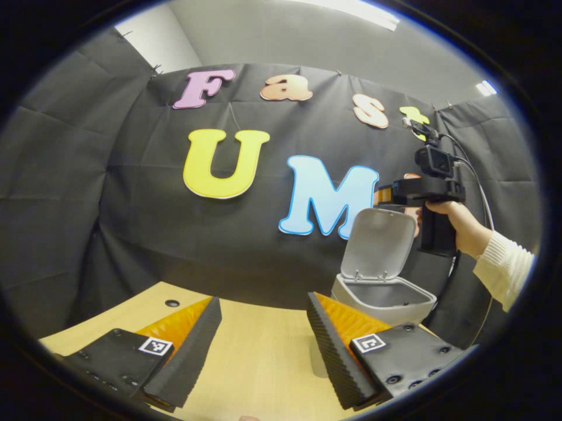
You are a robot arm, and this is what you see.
What's the depth to the spot at <147, 176>, in mm? Reply in plain English.
Answer: The camera is 630 millimeters from the spot at <147, 176>.
The spot at <214, 138> — depth, in mm? Reply in plain English.
Answer: Close to 648 millimeters.
Checking: how far is the spot at <127, 116> from my camera right now, in mm? Reply in plain English.
Answer: The depth is 634 millimeters.
Kindly provide the distance between the spot at <267, 141> and the spot at <214, 138>. Give it in mm. Reply in plain English.
Answer: Approximately 207 millimeters.
The spot at <139, 242> — depth, in mm? Reply in plain English.
Answer: Depth: 617 millimeters.
